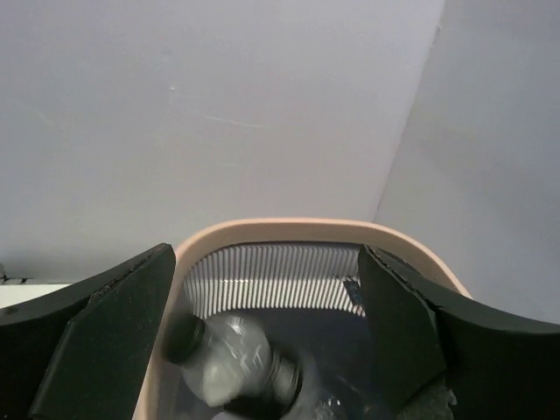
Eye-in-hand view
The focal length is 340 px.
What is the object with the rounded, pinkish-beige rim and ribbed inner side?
A bin or basket.
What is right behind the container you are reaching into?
A plain grey-white wall or panel.
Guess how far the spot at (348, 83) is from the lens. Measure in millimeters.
~581 mm.
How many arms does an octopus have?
An octopus has eight arms.
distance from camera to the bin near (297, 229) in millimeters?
~353 mm.
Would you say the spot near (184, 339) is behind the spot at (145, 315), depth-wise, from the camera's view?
Yes.
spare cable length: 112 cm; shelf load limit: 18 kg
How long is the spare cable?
The spare cable is 112 cm long.
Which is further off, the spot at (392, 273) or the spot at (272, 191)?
The spot at (272, 191).
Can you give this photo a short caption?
A robot's dark gripper reaches over a beige-rimmed bin holding a few blurry items.
